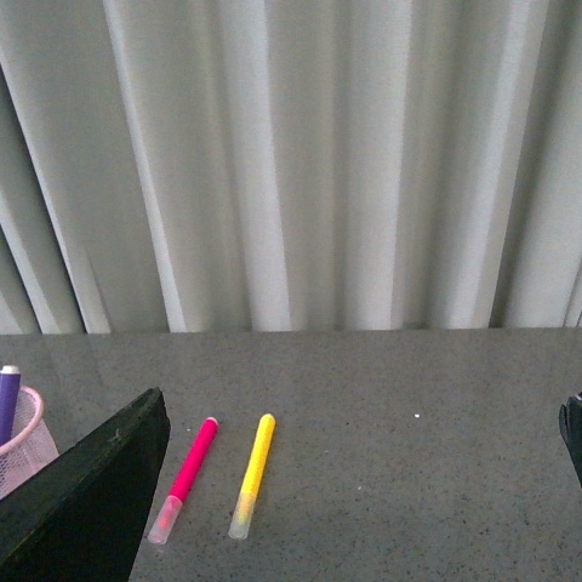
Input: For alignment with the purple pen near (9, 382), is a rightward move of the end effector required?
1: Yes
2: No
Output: 2: No
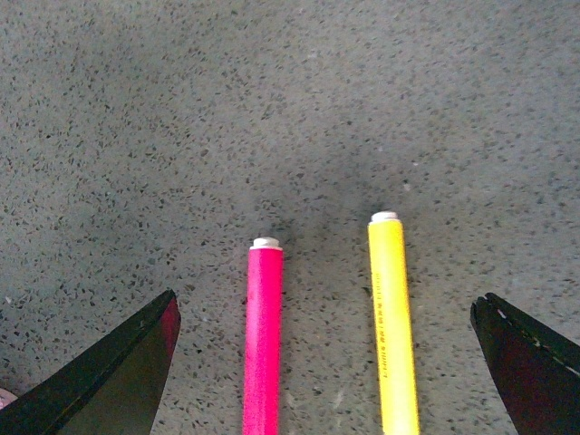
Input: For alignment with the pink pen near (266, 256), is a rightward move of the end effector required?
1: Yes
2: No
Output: 2: No
